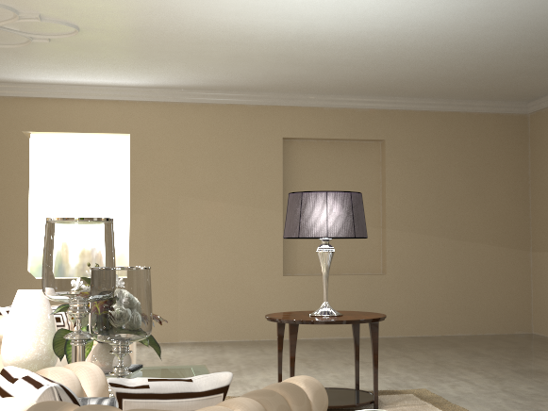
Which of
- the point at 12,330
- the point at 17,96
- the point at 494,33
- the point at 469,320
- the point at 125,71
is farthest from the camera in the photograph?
the point at 469,320

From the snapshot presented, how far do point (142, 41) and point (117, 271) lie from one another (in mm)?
3303

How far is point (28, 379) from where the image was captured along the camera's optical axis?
81.0 inches

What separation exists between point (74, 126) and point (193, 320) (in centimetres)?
210

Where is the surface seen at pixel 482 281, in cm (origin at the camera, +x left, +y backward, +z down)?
(-210, -832, 76)

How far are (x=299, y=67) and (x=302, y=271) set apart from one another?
2.21 m

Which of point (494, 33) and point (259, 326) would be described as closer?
point (494, 33)

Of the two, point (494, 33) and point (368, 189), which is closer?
point (494, 33)

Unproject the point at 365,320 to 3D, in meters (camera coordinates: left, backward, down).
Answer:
(-0.48, -4.38, 0.61)

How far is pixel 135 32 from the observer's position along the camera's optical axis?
581cm

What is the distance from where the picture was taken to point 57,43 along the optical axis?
6153 mm

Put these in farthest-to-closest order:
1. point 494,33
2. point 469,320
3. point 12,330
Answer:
point 469,320 → point 494,33 → point 12,330

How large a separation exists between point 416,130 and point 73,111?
331cm

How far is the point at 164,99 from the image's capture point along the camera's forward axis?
7.88 metres

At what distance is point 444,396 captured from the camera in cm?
492

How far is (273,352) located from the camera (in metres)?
7.06

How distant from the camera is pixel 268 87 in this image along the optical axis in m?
7.76

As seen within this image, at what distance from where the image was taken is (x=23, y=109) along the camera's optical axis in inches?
303

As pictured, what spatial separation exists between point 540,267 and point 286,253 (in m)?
2.54

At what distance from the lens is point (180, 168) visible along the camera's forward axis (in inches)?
311

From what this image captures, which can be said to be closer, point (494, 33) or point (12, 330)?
point (12, 330)

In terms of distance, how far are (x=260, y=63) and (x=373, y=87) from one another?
1.42 m

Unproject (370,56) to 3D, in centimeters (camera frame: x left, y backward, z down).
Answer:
(-75, -646, -116)
